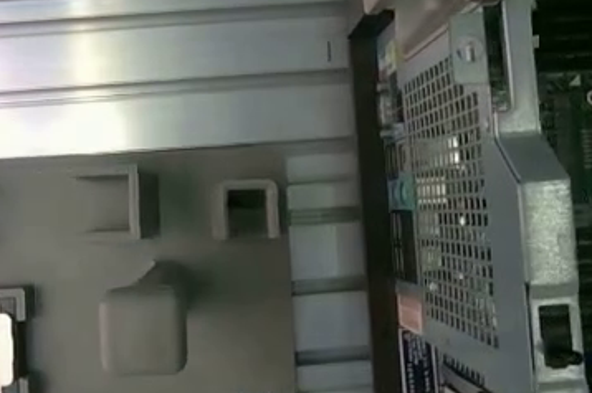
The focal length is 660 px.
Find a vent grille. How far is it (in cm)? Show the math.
Location: (445, 132)
Opposite edges: (438, 64), (461, 330)
Span in the image = sqrt((461 - 438)**2 + (330 - 64)**2) = 267 px
Physical span ~ 10.9 cm
Depth = focal length * physical span / span in the image = 660 * 10.9 / 267 = 26.9 cm
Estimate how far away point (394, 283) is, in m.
0.353
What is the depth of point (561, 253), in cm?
20.4
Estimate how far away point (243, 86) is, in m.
0.374
